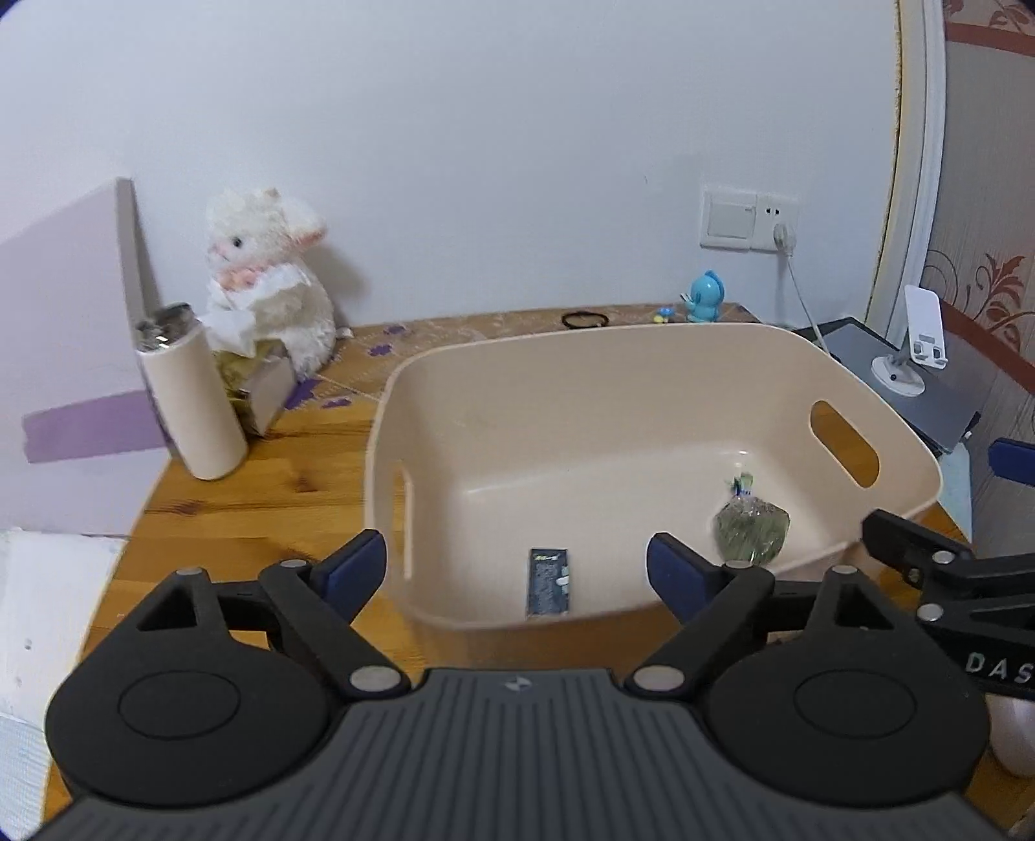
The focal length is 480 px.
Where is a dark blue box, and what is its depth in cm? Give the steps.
Position in the image: (548, 581)
Endpoints: (527, 582), (569, 584)
Span in the image = √((569 − 527)² + (584 − 582)²) = 42 px
Actual span ≈ 2.6 cm
Depth = focal length × actual span / span in the image = 480 × 2.6 / 42 = 29.7 cm
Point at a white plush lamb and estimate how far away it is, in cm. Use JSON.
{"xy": [266, 285], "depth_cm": 45.6}
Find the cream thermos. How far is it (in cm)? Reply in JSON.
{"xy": [191, 402], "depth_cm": 34.0}
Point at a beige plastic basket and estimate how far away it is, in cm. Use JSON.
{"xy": [647, 337], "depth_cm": 33.1}
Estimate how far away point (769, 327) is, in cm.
33.0
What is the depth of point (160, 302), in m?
0.553
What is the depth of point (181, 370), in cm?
32.2
